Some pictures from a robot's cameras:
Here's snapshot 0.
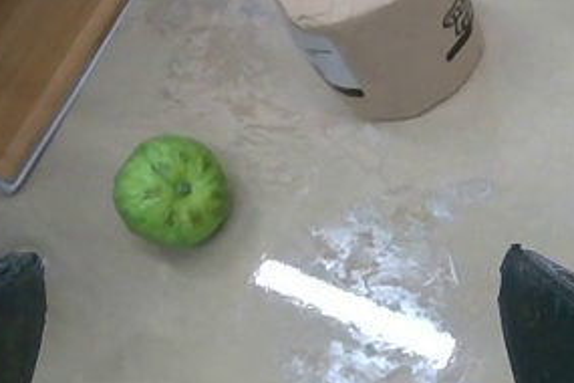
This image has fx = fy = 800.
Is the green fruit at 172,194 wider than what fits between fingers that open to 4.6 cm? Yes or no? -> Yes.
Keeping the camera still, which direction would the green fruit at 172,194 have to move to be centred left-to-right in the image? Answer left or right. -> right
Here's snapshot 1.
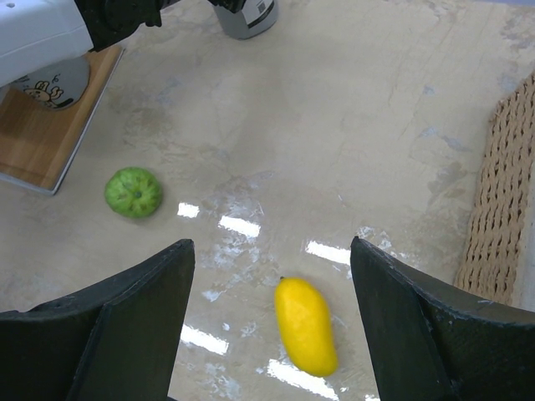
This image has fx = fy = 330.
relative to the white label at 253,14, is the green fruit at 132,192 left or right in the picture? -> left
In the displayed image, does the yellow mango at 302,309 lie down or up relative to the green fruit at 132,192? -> down
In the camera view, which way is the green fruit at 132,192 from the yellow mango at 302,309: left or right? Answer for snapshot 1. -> left
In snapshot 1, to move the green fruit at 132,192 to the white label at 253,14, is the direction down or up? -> up
